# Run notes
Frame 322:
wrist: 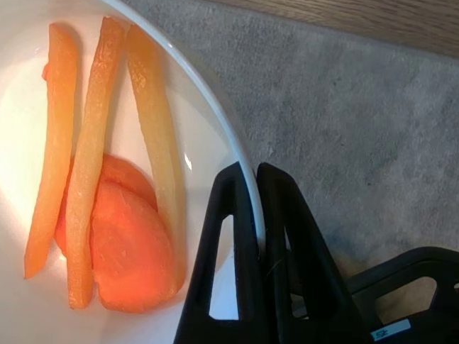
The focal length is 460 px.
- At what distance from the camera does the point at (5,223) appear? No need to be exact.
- roughly 16 centimeters
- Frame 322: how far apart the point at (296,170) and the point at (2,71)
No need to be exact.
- roughly 62 centimeters
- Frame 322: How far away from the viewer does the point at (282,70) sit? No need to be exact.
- roughly 72 centimeters
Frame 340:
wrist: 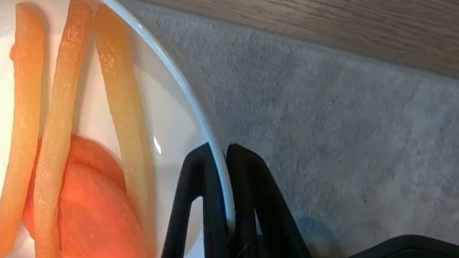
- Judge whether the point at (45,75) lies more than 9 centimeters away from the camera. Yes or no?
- yes
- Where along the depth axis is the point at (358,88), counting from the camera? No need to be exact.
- roughly 73 centimeters
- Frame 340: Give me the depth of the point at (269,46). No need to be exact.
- roughly 73 centimeters
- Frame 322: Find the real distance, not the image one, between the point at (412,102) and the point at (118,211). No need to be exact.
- roughly 66 centimeters
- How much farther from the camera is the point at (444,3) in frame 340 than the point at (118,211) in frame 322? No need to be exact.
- 56 centimeters
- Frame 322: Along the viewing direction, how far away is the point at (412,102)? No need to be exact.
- roughly 71 centimeters
